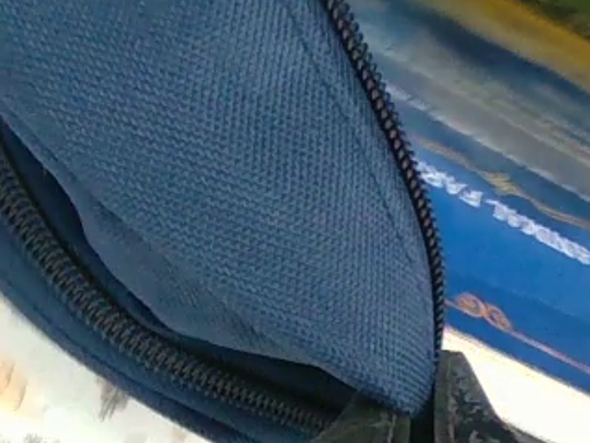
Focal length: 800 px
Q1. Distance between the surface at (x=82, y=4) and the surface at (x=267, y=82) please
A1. 2.8 centimeters

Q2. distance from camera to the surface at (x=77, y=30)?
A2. 11.8 centimeters

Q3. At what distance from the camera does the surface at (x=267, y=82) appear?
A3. 11.1 centimeters

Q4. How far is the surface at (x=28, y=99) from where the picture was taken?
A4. 12.0 centimeters

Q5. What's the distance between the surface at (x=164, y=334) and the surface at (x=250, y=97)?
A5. 3.7 centimeters

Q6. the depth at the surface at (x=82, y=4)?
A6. 11.8 centimeters

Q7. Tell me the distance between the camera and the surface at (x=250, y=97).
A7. 11.1 centimeters

